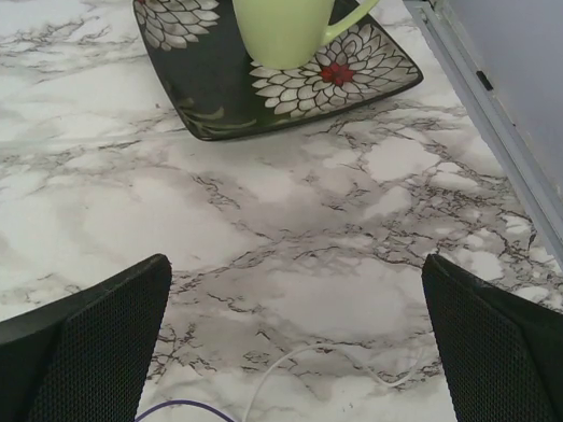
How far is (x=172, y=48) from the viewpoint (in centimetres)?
35.5

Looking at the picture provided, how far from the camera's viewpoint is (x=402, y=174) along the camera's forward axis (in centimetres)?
30.4

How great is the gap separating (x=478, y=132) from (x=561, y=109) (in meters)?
0.087

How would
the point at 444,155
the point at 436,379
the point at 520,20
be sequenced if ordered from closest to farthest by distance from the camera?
the point at 436,379, the point at 444,155, the point at 520,20

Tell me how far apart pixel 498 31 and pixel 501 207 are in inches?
9.15

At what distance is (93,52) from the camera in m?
0.371

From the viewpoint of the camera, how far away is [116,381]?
0.361 feet

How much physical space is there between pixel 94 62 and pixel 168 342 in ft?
0.837

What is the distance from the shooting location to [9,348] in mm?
72

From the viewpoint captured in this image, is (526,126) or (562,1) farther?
(526,126)

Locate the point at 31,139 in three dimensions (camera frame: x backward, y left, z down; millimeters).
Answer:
(-312, 179, -51)

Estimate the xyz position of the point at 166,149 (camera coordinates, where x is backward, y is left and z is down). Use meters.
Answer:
(-0.310, 0.083, -0.045)

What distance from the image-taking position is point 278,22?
306mm

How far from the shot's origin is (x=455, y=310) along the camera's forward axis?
0.120 m

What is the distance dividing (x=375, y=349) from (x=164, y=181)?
175 mm

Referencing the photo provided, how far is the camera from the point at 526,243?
273 mm

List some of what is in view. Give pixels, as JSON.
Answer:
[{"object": "thin white strand", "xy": [299, 350]}, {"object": "purple arm cable", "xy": [220, 413]}]

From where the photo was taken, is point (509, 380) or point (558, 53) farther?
point (558, 53)
